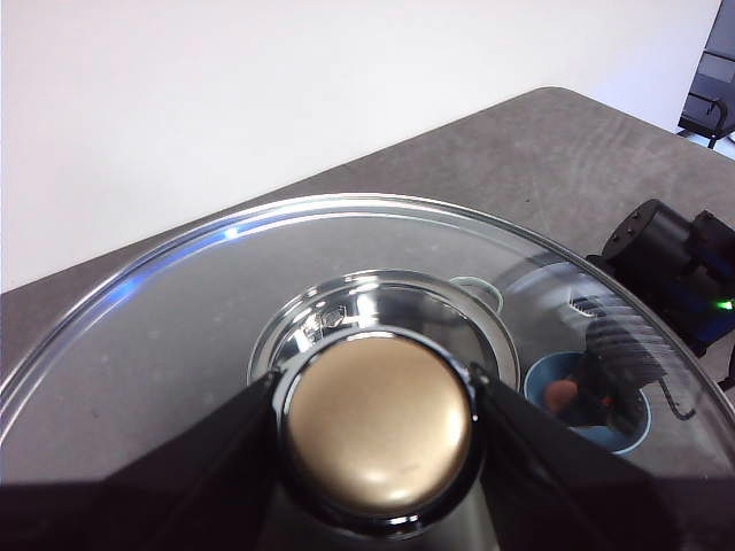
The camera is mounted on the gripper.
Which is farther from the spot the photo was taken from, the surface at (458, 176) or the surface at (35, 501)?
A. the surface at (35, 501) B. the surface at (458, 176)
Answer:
B. the surface at (458, 176)
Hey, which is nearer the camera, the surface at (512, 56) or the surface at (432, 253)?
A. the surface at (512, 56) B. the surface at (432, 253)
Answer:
B. the surface at (432, 253)
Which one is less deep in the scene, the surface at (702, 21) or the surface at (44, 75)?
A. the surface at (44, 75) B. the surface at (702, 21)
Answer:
A. the surface at (44, 75)
